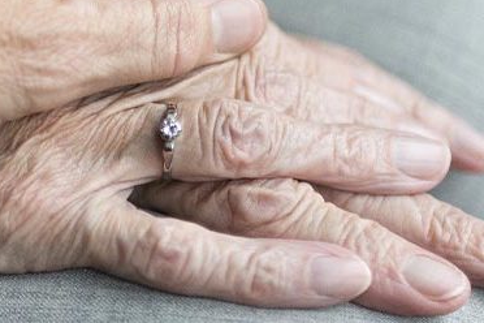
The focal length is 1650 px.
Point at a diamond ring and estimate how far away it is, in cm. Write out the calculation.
Location: (169, 137)
Opposite edges: (165, 180), (172, 103)
Span in the image = sqrt((172 - 165)^2 + (180 - 103)^2) = 77 px
Real span: about 1.9 cm
Distance = focal length * real span / span in the image = 1650 * 1.9 / 77 = 40.7 cm
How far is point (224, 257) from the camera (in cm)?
39.0
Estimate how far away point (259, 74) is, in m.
0.445
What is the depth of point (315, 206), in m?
0.409
